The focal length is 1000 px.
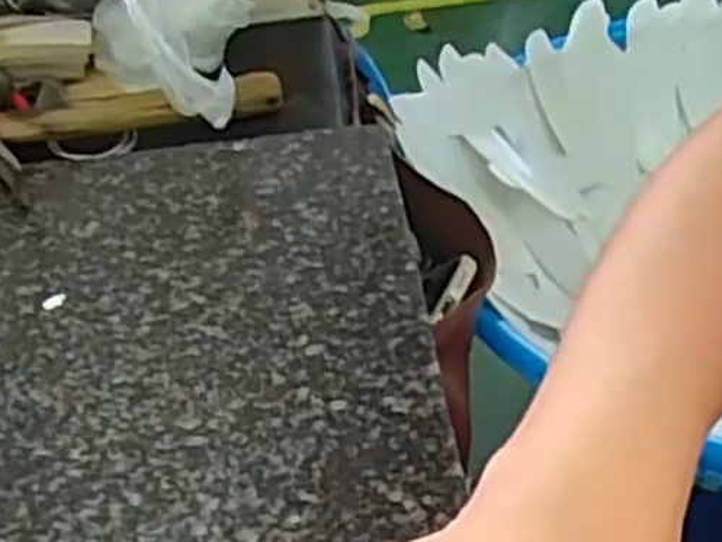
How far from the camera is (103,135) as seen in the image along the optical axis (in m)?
0.588

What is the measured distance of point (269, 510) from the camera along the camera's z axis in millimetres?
380

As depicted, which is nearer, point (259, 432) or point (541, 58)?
point (259, 432)

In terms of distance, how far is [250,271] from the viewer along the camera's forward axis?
1.589ft

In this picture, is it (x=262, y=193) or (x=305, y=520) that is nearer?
(x=305, y=520)

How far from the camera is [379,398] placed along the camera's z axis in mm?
419

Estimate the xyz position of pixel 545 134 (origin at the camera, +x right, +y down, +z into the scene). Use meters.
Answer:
(0.154, -0.115, 0.872)

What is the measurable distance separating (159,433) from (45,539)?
0.063 metres

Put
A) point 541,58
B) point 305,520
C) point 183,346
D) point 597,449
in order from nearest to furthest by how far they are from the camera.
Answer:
point 597,449, point 305,520, point 183,346, point 541,58

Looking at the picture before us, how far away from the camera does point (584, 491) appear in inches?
10.07

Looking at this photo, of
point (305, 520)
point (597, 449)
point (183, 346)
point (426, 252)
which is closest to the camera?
point (597, 449)

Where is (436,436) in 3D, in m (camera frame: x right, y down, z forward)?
(0.030, 0.067, 0.404)

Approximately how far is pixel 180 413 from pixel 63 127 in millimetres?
237

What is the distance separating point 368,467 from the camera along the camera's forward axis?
0.393m

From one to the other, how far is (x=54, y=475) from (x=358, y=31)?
0.670 m

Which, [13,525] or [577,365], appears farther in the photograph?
[13,525]

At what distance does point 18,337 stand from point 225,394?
109mm

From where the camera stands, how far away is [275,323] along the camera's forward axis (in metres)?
0.455

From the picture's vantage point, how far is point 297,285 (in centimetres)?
47.4

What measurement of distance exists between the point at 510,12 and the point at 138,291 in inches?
69.61

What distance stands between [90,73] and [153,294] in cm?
24.3

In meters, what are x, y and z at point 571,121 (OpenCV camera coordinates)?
(0.179, -0.128, 0.886)

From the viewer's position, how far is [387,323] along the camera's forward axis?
453 mm
